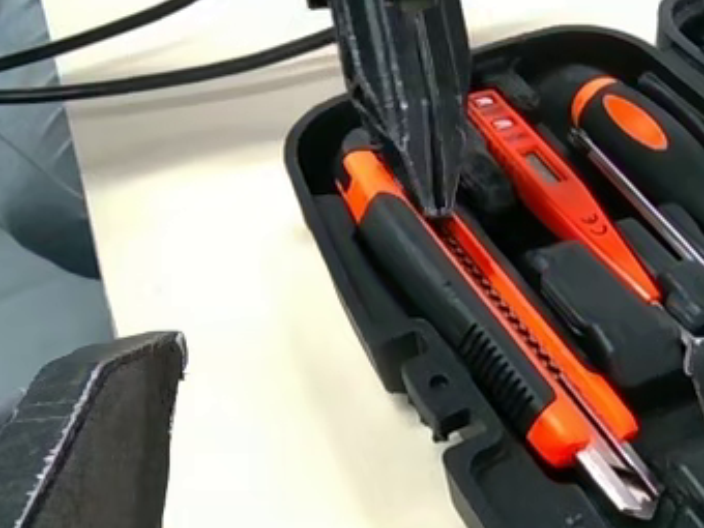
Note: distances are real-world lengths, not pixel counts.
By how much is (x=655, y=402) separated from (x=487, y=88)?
13.2 cm

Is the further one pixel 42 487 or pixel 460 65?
pixel 460 65

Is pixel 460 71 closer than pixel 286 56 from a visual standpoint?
Yes

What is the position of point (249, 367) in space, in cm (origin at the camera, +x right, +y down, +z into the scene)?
(-3.0, 3.0, 24.2)

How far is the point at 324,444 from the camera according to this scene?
222 millimetres

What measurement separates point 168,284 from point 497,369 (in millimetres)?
117

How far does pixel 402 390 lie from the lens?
218mm

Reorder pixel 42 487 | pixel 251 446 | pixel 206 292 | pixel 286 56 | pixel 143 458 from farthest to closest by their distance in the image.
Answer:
pixel 286 56
pixel 206 292
pixel 251 446
pixel 143 458
pixel 42 487

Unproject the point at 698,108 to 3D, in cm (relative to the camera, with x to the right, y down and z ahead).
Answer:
(11.4, -5.1, 27.0)

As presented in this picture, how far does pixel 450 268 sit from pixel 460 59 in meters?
0.06

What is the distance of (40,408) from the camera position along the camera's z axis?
0.232 ft

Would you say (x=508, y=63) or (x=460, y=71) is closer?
(x=460, y=71)

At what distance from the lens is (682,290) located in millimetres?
219

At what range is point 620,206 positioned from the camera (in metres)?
0.26

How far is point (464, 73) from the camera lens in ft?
0.77

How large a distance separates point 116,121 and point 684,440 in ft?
0.80

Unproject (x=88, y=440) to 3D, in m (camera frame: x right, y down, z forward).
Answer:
(-0.022, 0.015, 0.069)

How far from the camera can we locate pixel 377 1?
22.7 centimetres

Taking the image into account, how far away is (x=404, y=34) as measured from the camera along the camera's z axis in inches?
8.96

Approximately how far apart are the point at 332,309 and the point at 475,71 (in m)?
0.10

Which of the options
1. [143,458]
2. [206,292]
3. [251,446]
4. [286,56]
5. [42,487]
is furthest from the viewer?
[286,56]

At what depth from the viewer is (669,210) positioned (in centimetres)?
24.4

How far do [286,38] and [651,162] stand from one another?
173 millimetres
